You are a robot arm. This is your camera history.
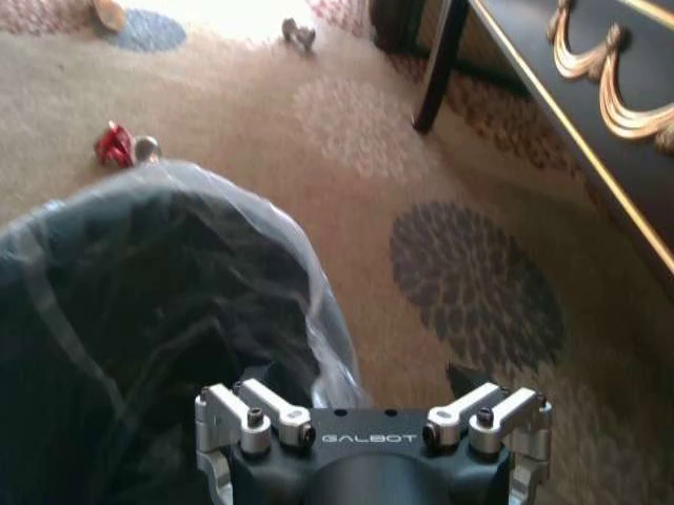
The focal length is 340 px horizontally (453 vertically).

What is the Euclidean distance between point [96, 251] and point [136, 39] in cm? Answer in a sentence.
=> Point [136, 39] lies at a distance from point [96, 251] of about 93.6 centimetres.
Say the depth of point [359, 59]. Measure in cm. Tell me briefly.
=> The distance from the camera to point [359, 59] is 121.6 centimetres.
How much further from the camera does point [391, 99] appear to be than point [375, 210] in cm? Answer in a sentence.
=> The distance from the camera to point [391, 99] minus the distance to point [375, 210] comes out to 34.2 centimetres.
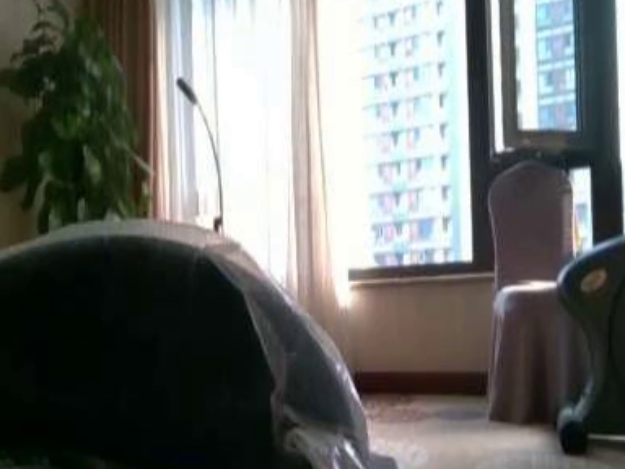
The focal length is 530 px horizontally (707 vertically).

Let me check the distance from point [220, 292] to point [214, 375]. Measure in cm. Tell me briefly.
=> Point [220, 292] and point [214, 375] are 2.7 centimetres apart.
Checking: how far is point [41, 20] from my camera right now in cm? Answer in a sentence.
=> The estimated depth of point [41, 20] from the camera is 300.5 centimetres.
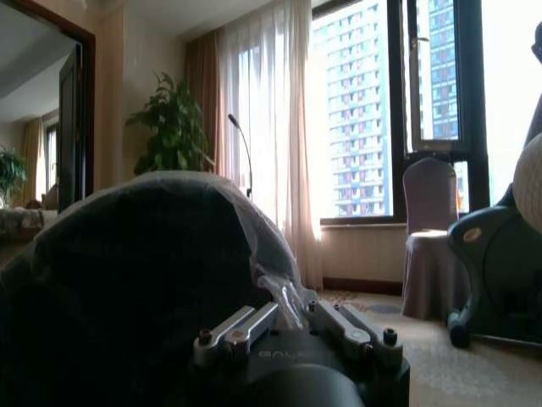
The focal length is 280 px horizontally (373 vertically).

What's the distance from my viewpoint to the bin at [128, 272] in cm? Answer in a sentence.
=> The bin at [128, 272] has a depth from the camera of 21.8 centimetres.
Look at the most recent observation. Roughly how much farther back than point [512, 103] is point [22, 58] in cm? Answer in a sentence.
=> The depth gap between point [512, 103] and the farther point [22, 58] is 136.9 centimetres.
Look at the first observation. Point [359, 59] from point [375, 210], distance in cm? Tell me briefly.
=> The distance separating point [359, 59] and point [375, 210] is roughly 66.1 centimetres.
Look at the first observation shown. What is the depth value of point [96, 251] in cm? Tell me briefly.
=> The z-distance from the camera to point [96, 251] is 21.6 centimetres.
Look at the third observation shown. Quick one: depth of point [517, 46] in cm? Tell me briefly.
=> Looking through the camera, point [517, 46] is about 215.9 centimetres away.
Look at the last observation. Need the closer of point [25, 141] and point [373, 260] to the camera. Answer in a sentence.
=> For point [25, 141] versus point [373, 260], closer to the camera is point [373, 260].
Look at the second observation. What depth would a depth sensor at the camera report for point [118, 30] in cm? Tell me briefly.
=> Measured from the camera, point [118, 30] is 352.5 centimetres away.
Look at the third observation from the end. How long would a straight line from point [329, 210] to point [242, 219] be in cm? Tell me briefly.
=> The 3D distance between point [329, 210] and point [242, 219] comes to 47.6 centimetres.
